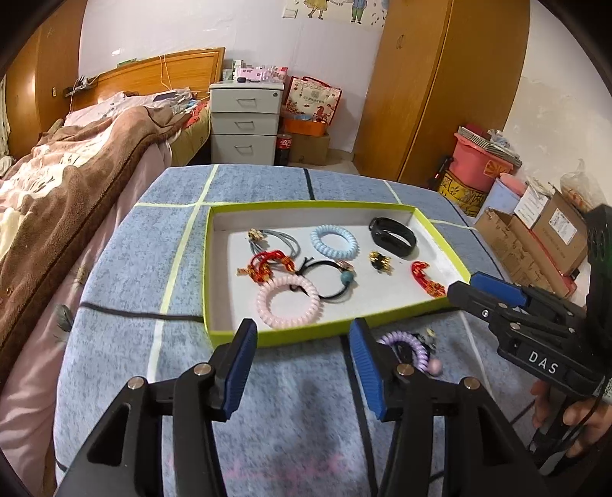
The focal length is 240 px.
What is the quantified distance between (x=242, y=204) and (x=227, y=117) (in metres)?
1.15

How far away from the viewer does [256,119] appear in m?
1.10

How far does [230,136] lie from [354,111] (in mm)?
961

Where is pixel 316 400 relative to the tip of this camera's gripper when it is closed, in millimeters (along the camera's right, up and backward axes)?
(11, -66, -22)

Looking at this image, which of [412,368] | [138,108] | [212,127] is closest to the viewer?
[412,368]

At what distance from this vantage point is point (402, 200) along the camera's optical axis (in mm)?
378

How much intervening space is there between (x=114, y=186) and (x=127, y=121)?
37.0cm

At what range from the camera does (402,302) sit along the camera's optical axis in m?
0.23

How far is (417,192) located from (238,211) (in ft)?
1.17

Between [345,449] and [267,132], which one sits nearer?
[345,449]

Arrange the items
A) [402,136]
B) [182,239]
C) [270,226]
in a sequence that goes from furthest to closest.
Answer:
[402,136] → [270,226] → [182,239]

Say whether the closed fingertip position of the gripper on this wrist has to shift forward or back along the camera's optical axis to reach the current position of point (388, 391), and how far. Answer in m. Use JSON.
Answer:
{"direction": "back", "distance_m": 0.063}

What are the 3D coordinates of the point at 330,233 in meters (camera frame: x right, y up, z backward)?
(0.034, 0.036, -0.282)

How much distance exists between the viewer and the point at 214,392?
67 millimetres

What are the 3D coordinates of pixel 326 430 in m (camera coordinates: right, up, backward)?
(0.017, -0.119, -0.137)

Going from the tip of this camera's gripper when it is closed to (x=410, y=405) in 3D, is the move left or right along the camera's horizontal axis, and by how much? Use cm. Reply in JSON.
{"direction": "right", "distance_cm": 3.4}

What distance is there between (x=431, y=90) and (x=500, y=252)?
2.436 feet

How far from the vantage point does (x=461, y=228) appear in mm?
362

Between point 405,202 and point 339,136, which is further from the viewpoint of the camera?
point 339,136

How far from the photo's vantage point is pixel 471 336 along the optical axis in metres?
0.21

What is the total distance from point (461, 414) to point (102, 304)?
0.26 m

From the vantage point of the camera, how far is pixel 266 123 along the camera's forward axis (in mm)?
1131

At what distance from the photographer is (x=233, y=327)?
181 millimetres

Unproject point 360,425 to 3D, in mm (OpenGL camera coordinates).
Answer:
(43, -120, -140)

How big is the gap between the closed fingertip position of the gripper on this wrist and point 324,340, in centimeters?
6.7

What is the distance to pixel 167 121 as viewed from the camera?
2.841 ft

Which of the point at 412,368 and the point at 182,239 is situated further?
the point at 182,239
